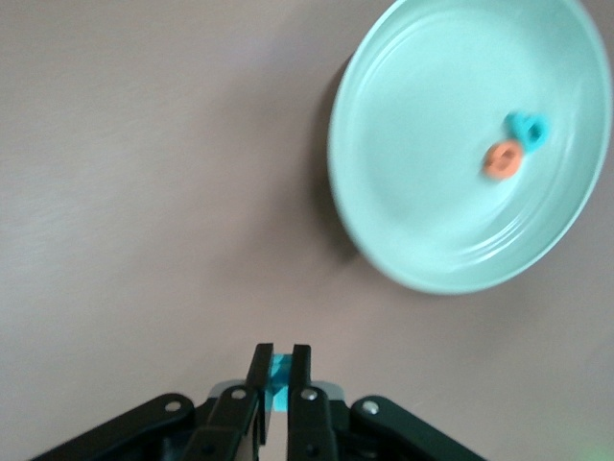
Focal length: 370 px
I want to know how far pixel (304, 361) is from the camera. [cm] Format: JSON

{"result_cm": 14.2}

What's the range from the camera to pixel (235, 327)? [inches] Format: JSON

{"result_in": 10.0}

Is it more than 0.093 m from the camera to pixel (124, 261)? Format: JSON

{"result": true}

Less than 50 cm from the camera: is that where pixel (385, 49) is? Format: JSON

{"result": true}

